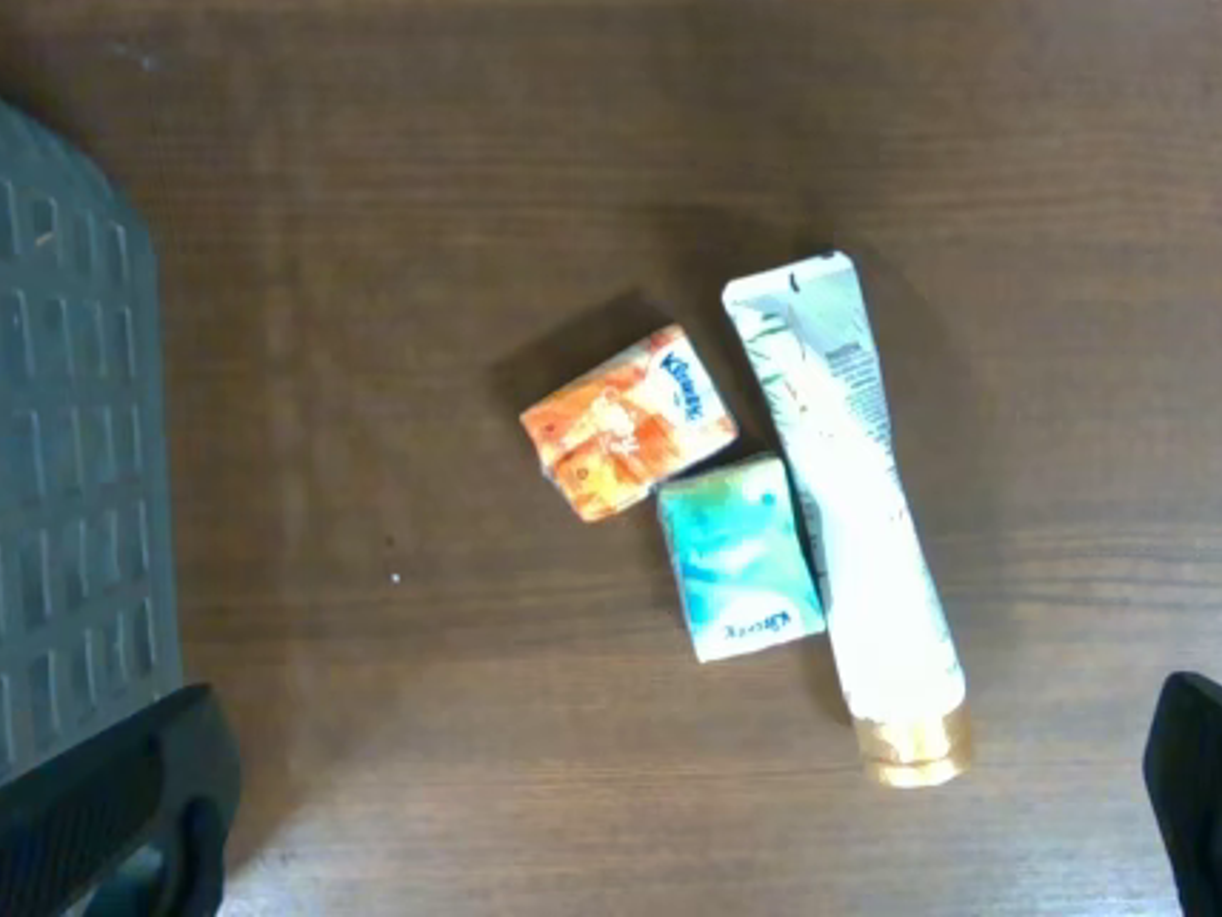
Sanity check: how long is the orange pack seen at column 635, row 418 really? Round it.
Roughly 8 cm.
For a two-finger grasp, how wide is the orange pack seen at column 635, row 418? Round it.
Just about 5 cm.
